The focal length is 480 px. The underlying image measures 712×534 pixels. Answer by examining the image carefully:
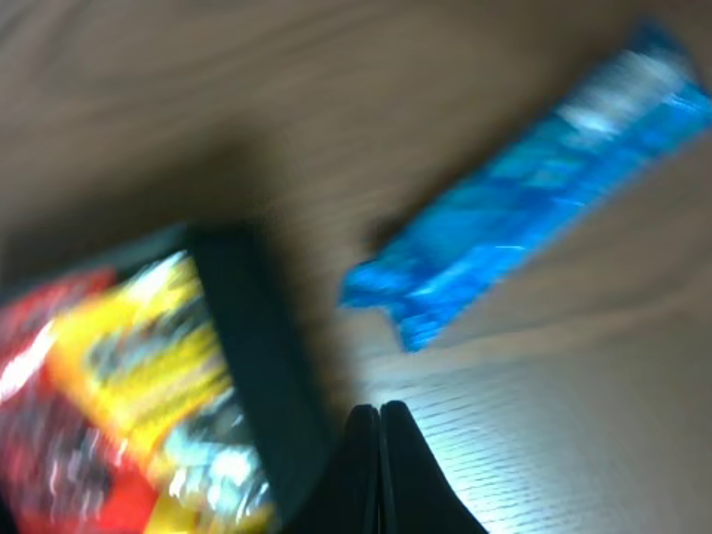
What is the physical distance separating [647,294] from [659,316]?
0.013 m

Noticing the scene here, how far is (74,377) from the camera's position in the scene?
10.17 inches

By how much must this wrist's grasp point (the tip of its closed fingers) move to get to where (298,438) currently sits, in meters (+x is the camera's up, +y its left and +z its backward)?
(-0.052, 0.032, -0.149)

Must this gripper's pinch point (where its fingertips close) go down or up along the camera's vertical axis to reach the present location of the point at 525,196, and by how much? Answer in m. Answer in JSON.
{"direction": "up", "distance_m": 0.065}

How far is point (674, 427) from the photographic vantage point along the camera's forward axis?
23.9 centimetres

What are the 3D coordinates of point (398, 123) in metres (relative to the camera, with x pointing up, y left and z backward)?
(0.075, -0.022, -0.251)

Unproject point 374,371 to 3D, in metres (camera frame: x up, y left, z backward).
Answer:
(-0.059, -0.011, -0.271)

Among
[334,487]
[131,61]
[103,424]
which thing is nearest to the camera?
[334,487]

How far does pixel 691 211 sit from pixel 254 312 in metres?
0.218

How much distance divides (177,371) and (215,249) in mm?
72

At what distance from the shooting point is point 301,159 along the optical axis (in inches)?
10.43

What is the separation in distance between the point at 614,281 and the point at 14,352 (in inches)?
12.89

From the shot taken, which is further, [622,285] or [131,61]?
[131,61]

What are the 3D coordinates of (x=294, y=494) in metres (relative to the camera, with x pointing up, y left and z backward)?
(-0.106, 0.028, -0.224)

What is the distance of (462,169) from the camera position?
0.247m

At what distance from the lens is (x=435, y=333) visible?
0.238 m

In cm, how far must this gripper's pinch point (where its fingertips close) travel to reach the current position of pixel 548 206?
14.5

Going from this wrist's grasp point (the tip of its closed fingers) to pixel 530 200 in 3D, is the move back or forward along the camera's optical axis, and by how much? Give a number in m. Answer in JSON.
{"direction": "forward", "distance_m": 0.108}

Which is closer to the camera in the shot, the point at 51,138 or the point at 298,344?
the point at 298,344

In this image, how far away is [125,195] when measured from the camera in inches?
11.49

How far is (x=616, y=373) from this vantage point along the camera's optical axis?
242 millimetres

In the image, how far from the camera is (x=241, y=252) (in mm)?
241

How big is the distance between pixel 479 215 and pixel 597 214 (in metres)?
0.069

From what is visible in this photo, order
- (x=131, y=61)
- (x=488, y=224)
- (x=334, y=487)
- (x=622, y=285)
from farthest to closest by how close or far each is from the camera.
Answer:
(x=131, y=61) → (x=622, y=285) → (x=488, y=224) → (x=334, y=487)

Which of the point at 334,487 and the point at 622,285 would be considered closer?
the point at 334,487

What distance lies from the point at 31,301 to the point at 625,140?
30.9 centimetres

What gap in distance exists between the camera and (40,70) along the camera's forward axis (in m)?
0.294
